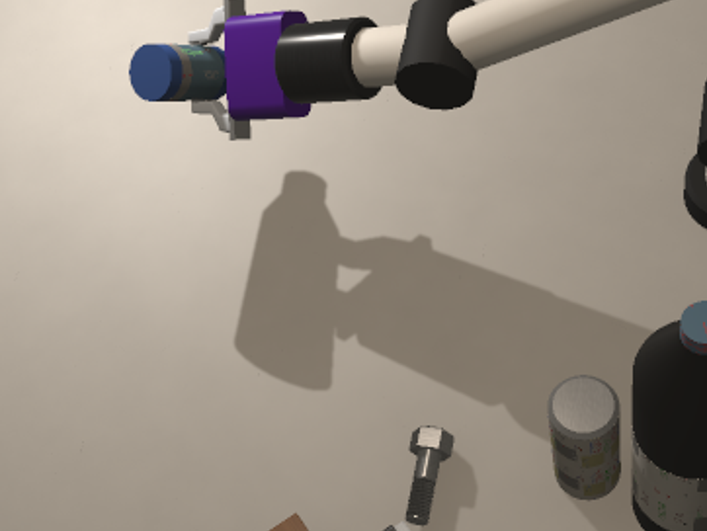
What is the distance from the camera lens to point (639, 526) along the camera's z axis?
1.208 metres

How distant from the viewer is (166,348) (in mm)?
1358

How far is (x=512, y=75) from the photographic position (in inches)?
56.99

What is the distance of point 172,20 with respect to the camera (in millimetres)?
1553

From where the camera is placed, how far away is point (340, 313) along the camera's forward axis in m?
1.348

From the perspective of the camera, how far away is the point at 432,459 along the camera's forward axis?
1.238 m

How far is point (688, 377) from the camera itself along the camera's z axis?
97.1 centimetres

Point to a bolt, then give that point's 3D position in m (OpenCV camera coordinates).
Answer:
(426, 469), at (0.060, 0.169, 1.233)

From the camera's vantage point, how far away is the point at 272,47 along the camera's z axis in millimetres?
1253
